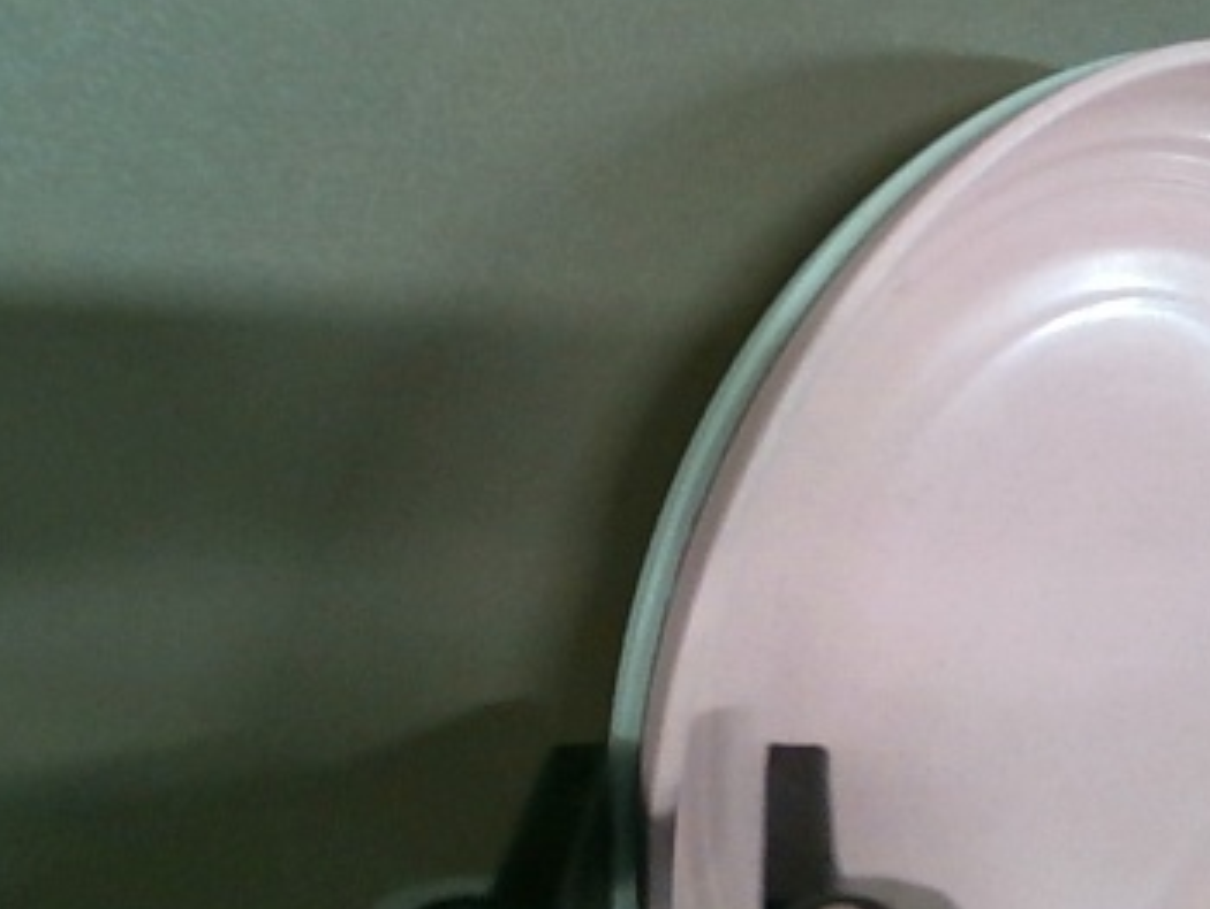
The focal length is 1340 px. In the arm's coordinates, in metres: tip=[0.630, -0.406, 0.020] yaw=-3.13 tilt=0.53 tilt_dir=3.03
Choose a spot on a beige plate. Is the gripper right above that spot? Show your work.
Beige plate: at (658, 616)
Spot straight below the gripper: (662, 801)
Gap right in the picture ≈ 0.000 m
Gap up in the picture ≈ 0.024 m
Picture right, in the arm's axes = (cos(yaw), sin(yaw)) = (cos(-3.13), sin(-3.13)) = (-1.000, -0.012)
Picture up, in the arm's axes = (-sin(yaw), cos(yaw)) = (0.012, -1.000)
Move = gap right · picture right + gap up · picture up = 0.000 · (-1.000, -0.012) + 0.024 · (0.012, -1.000) = (0.000, -0.024) m
Goal = tip + move = (0.630, -0.406) + (0.000, -0.024) = (0.630, -0.430) m
Length of the move = √(0.000² + (-0.024)²) = 0.024 m
Lined up (within 0.02 m)? 0.024 ≥ 0.02, so no
